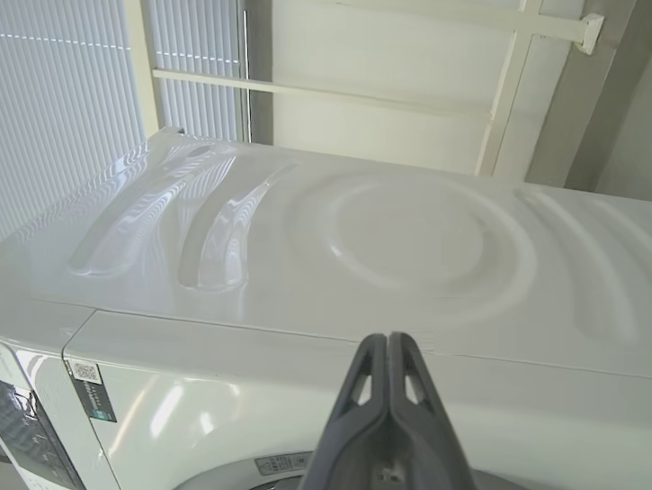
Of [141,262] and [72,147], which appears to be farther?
[72,147]

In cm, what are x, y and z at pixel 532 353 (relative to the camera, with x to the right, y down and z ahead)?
(15.0, 7.9, 30.4)

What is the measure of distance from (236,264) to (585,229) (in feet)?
1.189

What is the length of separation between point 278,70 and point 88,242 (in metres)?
0.698

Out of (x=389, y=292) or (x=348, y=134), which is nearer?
(x=389, y=292)

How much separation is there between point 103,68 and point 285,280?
94.3cm

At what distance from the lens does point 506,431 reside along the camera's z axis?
10.29 inches

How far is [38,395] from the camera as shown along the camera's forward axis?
1.104 feet

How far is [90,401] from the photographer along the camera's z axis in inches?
12.85

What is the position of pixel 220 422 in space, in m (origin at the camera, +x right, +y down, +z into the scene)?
(-0.072, 0.123, 0.309)

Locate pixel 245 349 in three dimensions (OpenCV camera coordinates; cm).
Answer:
(-5.4, 7.3, 30.9)

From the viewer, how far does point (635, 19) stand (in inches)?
28.61

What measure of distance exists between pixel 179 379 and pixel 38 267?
0.172 metres

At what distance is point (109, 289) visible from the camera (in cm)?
35.8

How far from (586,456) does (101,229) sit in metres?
0.429

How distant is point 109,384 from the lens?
30.9 centimetres

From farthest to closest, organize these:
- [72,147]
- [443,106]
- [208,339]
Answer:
[72,147], [443,106], [208,339]

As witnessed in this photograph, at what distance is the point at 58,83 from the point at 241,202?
892 mm

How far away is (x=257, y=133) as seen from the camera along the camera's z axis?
3.531 ft

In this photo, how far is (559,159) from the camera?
936 millimetres

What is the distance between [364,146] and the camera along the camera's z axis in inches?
41.21

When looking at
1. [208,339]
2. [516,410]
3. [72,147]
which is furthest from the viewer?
[72,147]

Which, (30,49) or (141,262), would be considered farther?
(30,49)
